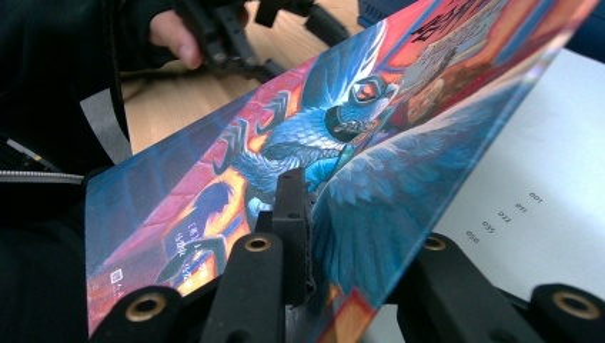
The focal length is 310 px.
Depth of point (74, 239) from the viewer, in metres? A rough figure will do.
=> 0.28 metres
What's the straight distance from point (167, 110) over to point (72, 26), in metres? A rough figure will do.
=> 0.11 metres
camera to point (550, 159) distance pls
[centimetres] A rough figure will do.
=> 19 centimetres
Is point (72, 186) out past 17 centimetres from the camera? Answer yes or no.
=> yes
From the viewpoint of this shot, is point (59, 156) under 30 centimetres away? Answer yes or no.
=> no
